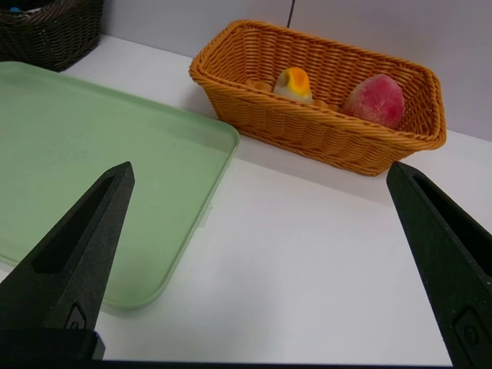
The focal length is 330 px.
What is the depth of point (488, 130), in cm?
49.8
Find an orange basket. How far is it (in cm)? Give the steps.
Location: (310, 127)
Edges: (193, 59), (446, 136)
Span in pixels = sqrt((446 - 193)^2 + (136 - 59)^2) = 264 px
True span: about 29.1 cm
Distance = focal length * true span / span in pixels = 330 * 29.1 / 264 = 36.4 cm
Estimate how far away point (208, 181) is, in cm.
38.2
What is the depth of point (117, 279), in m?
0.293
